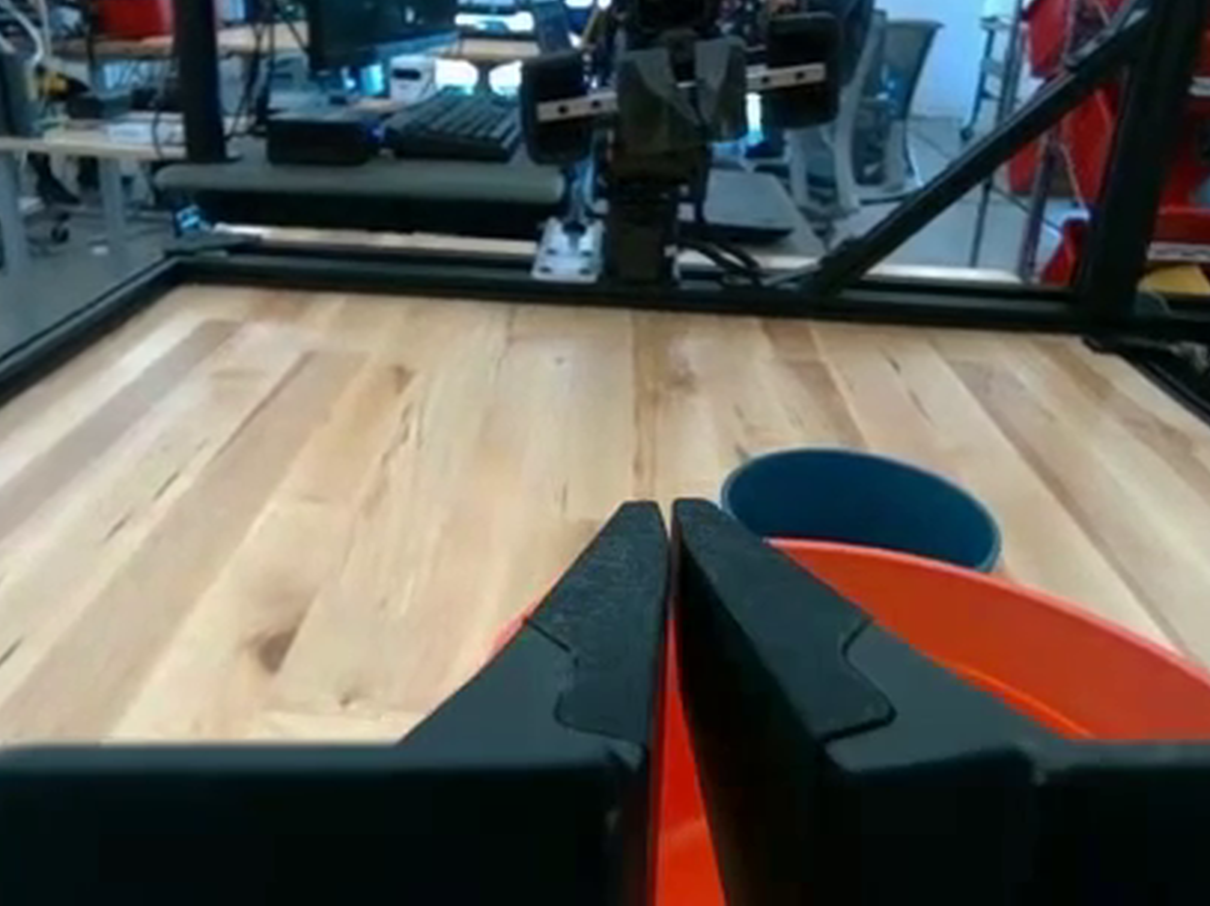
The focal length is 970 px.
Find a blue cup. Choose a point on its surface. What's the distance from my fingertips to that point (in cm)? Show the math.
Where the fingertips would meet: at (673, 548), depth ≈ 11.0 cm
Blue cup: at (809, 493), depth ≈ 31.5 cm
Ahead = object depth - fingertip depth = 31.5 - 11.0 = 20.5 cm
Right of the fingertips ≈ 6.3 cm
Down from the fingertips ≈ 1.8 cm
Straight-line distance = √(ahead² + right² + down²) = √(20.5² + 6.3² + 1.8²) = 21.5 cm
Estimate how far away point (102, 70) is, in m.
3.960
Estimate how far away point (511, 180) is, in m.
1.139
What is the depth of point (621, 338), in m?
0.695
